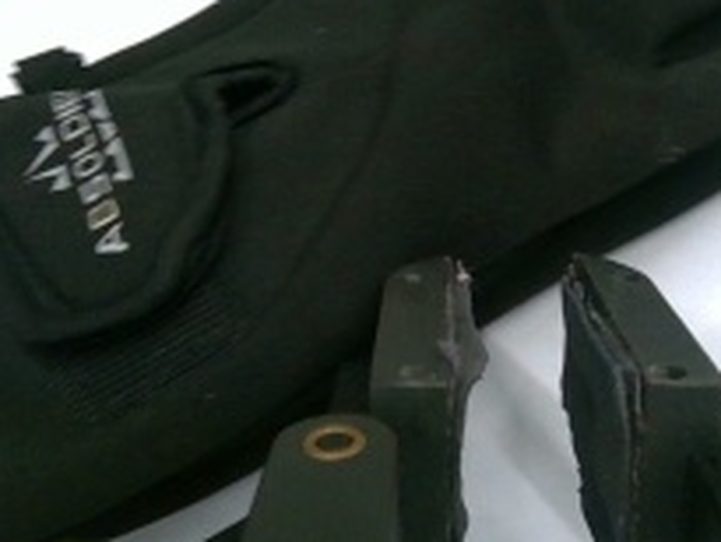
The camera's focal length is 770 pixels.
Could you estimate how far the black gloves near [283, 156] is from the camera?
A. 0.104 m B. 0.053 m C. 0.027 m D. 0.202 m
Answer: A.
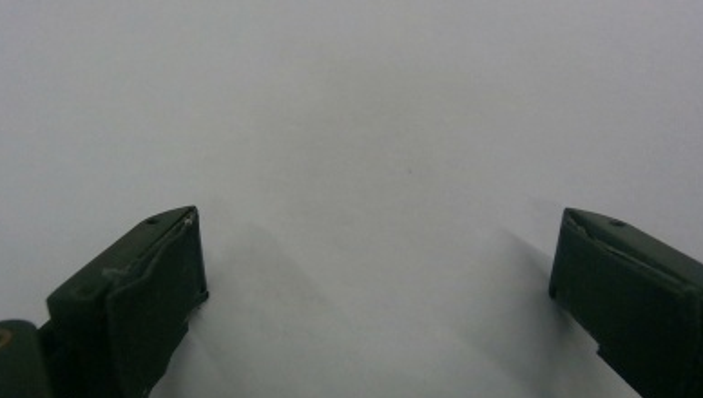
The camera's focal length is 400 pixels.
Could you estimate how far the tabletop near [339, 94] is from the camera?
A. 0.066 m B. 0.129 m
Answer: B.
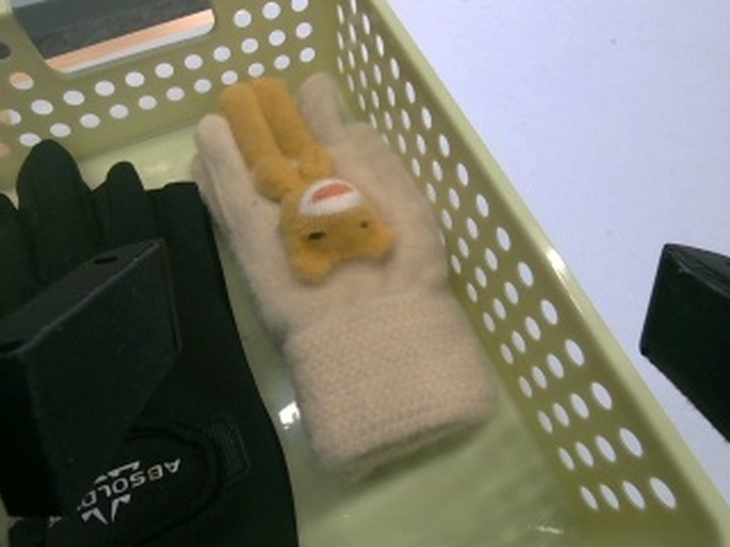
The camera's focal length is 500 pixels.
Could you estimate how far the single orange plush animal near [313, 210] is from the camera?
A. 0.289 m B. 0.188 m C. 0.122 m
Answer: B.
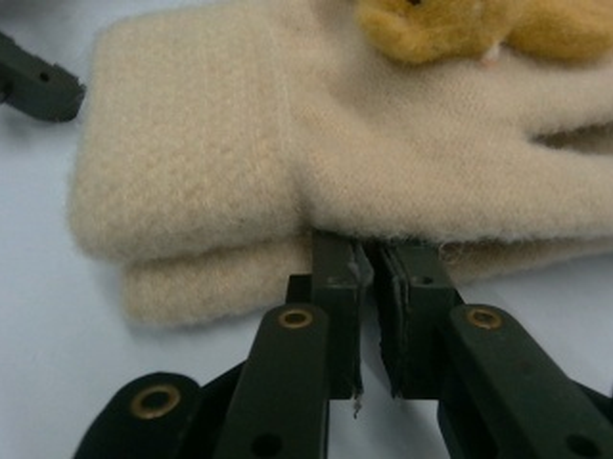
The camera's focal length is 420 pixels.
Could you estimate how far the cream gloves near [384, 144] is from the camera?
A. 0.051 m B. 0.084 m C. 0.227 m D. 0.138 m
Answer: B.
